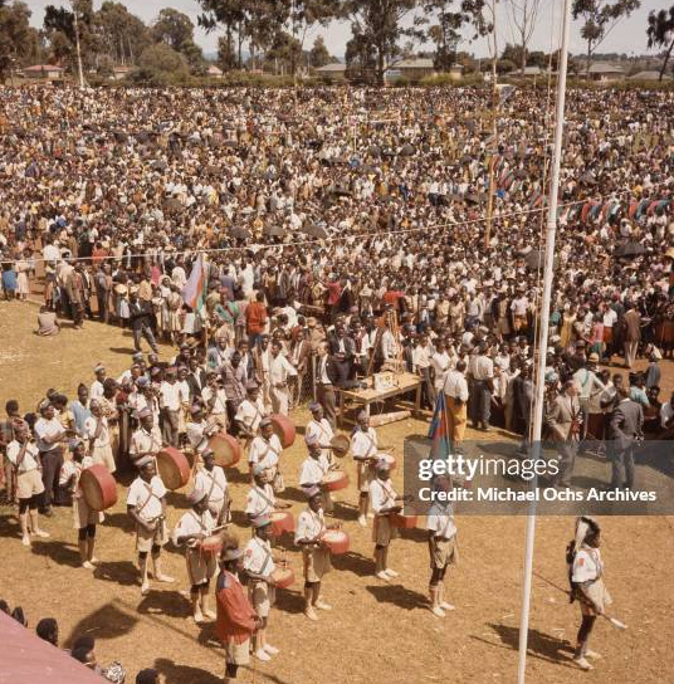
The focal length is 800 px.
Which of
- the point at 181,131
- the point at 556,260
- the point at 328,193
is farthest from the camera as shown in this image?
the point at 181,131

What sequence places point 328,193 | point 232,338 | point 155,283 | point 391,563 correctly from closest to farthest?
1. point 391,563
2. point 232,338
3. point 155,283
4. point 328,193

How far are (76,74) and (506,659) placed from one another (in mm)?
64592

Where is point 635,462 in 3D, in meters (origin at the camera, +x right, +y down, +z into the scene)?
(4.95, 1.99, 13.20)

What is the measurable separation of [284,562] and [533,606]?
3116 mm

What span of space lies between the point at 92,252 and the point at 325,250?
649 cm

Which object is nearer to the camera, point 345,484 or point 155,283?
point 345,484

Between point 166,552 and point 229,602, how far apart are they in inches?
127

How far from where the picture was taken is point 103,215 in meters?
25.5

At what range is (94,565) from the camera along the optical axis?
1006cm

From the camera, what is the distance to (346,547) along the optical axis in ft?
30.0

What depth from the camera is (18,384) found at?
16.1 meters

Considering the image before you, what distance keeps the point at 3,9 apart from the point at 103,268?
4721 cm

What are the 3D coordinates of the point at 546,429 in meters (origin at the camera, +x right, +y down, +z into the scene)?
(3.44, 1.44, 13.11)

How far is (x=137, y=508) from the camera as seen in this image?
9.15m

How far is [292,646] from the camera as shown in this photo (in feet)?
28.3

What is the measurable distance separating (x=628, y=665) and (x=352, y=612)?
3.06 m

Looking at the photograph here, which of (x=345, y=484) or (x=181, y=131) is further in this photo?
(x=181, y=131)

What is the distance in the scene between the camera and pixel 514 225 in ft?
85.9

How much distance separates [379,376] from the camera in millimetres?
14664

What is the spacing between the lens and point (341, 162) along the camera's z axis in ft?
113

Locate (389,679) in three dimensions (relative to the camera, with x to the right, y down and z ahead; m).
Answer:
(0.54, 3.47, 8.19)

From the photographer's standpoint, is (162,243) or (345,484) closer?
(345,484)
